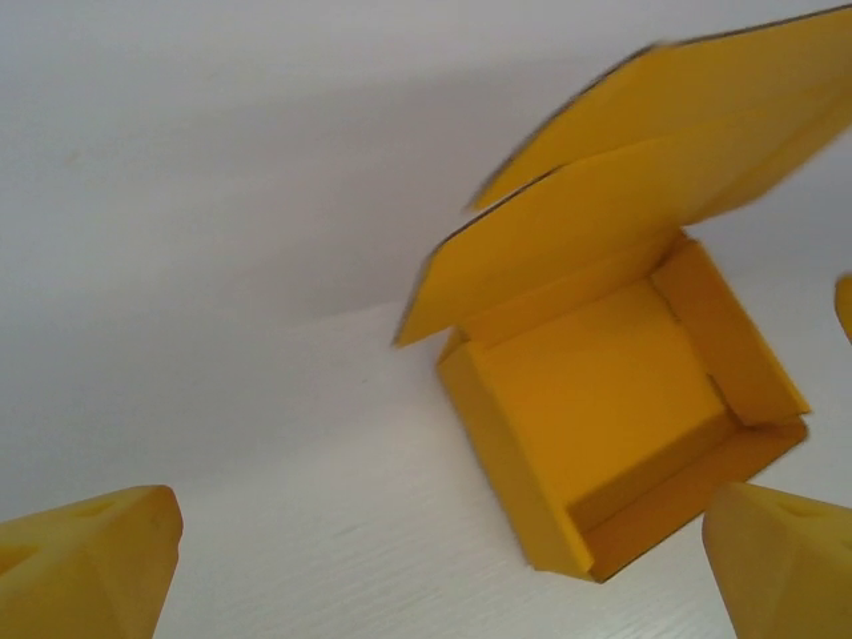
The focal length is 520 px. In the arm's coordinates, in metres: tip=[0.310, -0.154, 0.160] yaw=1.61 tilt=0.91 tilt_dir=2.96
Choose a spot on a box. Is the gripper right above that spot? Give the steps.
Box: pixel (601, 412)
Spot straight below the gripper: (341, 534)
Gap right in the image ~ 0.127 m
Gap up in the image ~ 0.059 m
Image right, in the arm's axes = (cos(yaw), sin(yaw)) = (cos(1.61), sin(1.61)) = (-0.039, 0.999)
Image up, in the arm's axes = (-sin(yaw), cos(yaw)) = (-0.999, -0.039)
Move = gap right * image right + gap up * image up = 0.127 * (-0.039, 0.999) + 0.059 * (-0.999, -0.039) = (-0.064, 0.125) m
New position = tip + move = (0.310, -0.154) + (-0.064, 0.125) = (0.246, -0.029) m
Distance to move = sqrt((-0.064)**2 + 0.125**2) = 0.140 m
Lined up (within 0.02 m)? 0.140 >= 0.02, so no
